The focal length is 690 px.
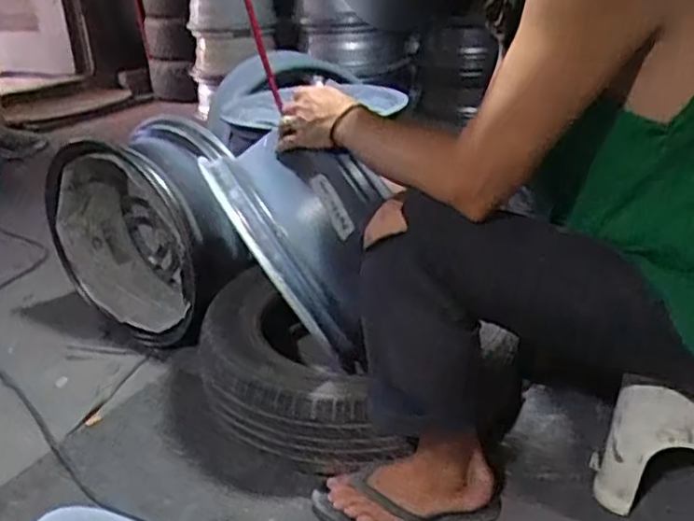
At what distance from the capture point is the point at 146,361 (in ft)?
4.182

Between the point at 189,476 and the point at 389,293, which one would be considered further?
the point at 189,476

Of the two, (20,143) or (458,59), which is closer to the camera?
(458,59)

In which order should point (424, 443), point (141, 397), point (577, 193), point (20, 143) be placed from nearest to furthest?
1. point (577, 193)
2. point (424, 443)
3. point (141, 397)
4. point (20, 143)

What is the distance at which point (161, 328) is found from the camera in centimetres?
132.1

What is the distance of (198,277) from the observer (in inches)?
47.54

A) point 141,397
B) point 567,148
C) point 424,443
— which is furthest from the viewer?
point 141,397

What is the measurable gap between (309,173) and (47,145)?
1887mm

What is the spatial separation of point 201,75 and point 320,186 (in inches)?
73.29

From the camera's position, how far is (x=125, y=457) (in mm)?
1065

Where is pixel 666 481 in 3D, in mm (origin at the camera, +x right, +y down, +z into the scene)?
(429, 296, 924)

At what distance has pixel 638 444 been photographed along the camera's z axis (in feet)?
2.869

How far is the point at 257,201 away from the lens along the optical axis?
92.1 centimetres

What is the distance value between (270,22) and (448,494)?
2136 mm

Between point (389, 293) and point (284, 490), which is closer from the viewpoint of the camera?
point (389, 293)

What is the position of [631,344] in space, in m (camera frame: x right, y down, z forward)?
(0.314, 0.093, 0.762)

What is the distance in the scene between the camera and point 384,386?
2.568ft

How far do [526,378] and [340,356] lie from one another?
0.330 metres

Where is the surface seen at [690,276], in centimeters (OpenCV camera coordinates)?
(35.7, 1.7, 71.5)

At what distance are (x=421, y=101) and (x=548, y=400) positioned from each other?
1577mm

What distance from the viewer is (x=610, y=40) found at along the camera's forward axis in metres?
0.623

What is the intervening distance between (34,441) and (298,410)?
18.70 inches

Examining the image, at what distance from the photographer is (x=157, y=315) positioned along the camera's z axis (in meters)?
1.356
